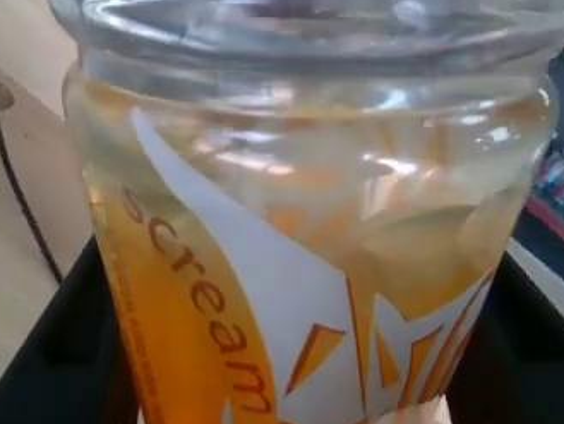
- Depth estimate for the spot at (36,199), please. [centimeters] Number only.
= 42
- At what distance from the camera does the spot at (194,357) appear? [centimeters] Number only.
= 8
- Please report the distance between the lens and the spot at (213,229). [centimeters] Number only.
= 7
- Please report the distance between the lens and the spot at (283,328). [centimeters] Number only.
= 7
- Tell me the distance from the viewpoint to the bottle @ (324,234). [centimeters] Number only.
= 7
- Estimate how far from the lens the spot at (354,339) is. [centimeters] Number only.
= 8
- What's the z-distance of the spot at (55,388) from the camera? [centimeters] Number only.
= 7
